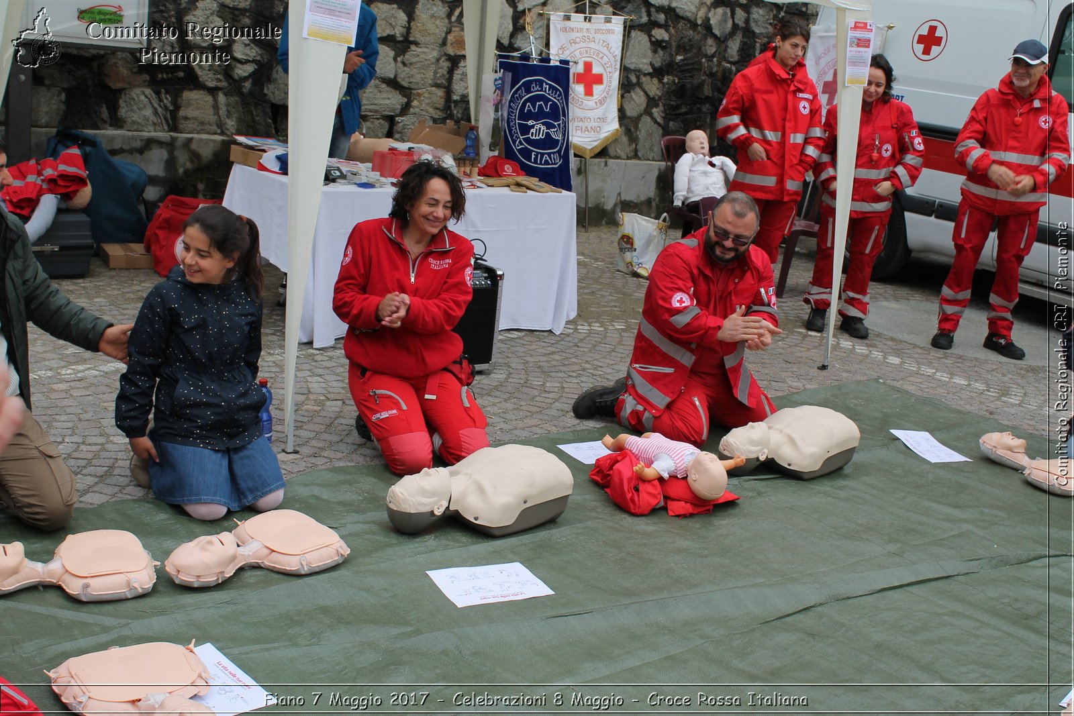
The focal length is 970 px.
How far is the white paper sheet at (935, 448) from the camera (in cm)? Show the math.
Edge pixels: (890, 430), (971, 459)
True size ≈ 41.0 cm
Apparent size = sqrt((971 - 890)^2 + (459 - 430)^2) = 86 px
Depth = focal length * true size / apparent size = 970 * 41.0 / 86 = 462.4 cm
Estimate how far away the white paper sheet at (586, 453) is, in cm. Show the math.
Edge pixels: (556, 446), (610, 451)
True size ≈ 23.5 cm
Apparent size = sqrt((610 - 556)^2 + (451 - 446)^2) = 54 px
Depth = focal length * true size / apparent size = 970 * 23.5 / 54 = 422.1 cm
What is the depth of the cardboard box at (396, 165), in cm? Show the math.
Edge pixels: (372, 160), (416, 160)
True size ≈ 26.5 cm
Apparent size = 416 - 372 = 44 px
Depth = focal length * true size / apparent size = 970 * 26.5 / 44 = 584.2 cm
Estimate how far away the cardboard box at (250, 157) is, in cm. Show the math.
Edge pixels: (229, 150), (261, 158)
True size ≈ 19.8 cm
Apparent size = sqrt((261 - 229)^2 + (158 - 150)^2) = 33 px
Depth = focal length * true size / apparent size = 970 * 19.8 / 33 = 582.0 cm
